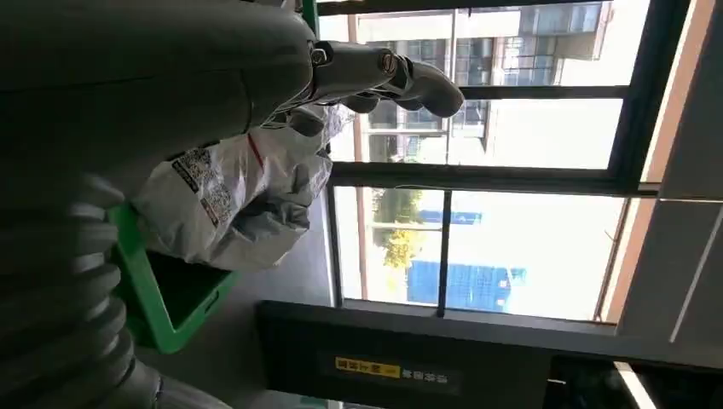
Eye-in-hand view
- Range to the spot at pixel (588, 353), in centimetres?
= 41.2
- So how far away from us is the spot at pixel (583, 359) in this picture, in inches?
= 16.4
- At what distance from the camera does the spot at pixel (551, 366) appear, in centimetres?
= 42.8
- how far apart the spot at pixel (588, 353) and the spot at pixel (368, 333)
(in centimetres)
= 25.6
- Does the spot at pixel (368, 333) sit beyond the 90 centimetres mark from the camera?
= No
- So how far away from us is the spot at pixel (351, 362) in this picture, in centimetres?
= 48.3
